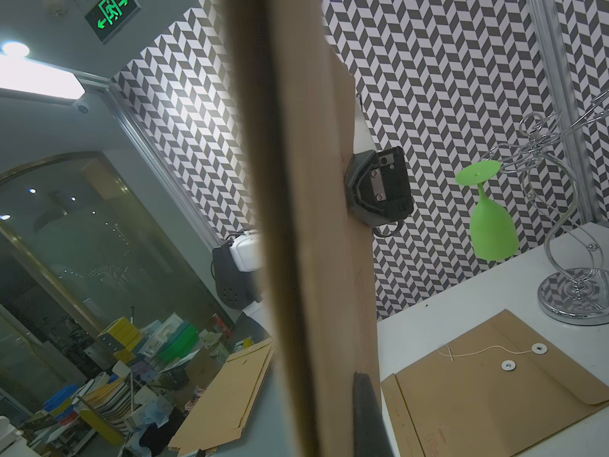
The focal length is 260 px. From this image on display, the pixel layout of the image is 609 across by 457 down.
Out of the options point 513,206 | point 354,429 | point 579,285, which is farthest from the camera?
point 513,206

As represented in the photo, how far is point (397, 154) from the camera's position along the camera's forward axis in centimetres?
25.7

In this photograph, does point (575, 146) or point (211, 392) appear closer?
point (575, 146)

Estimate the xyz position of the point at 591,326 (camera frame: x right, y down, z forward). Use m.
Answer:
(0.518, 0.165, 0.397)

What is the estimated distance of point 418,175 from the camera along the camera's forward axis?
2.153 feet

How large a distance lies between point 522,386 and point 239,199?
2.428ft

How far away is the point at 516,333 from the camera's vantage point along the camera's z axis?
1.535ft

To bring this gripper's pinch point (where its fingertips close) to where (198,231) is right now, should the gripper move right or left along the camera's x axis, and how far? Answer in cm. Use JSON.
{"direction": "left", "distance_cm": 32.5}

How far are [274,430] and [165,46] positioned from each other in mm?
908

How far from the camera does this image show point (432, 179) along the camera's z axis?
654mm

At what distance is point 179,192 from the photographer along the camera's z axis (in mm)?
769

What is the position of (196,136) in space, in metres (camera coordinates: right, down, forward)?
(-0.278, -0.225, 0.718)

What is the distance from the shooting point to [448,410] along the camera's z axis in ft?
1.41

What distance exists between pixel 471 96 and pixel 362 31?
0.972ft

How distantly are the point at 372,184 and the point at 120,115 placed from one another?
0.74 metres

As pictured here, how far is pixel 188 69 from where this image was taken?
26.28 inches

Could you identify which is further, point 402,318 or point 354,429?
point 402,318

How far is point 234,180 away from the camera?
738 millimetres

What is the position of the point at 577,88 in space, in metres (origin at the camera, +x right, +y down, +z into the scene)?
(0.630, -0.305, 0.530)

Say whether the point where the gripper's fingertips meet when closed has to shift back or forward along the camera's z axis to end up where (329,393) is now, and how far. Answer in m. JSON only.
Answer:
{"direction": "back", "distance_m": 0.027}

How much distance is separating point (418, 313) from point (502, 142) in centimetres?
47.4

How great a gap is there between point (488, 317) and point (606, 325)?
0.19 metres

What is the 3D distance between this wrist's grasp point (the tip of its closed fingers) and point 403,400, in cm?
52.5

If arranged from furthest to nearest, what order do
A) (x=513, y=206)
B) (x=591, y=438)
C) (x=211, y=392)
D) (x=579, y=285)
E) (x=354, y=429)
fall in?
1. (x=211, y=392)
2. (x=513, y=206)
3. (x=579, y=285)
4. (x=591, y=438)
5. (x=354, y=429)

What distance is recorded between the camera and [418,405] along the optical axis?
467 millimetres

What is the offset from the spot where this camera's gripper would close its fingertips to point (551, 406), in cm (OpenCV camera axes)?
(36.5, 20.3, 25.1)
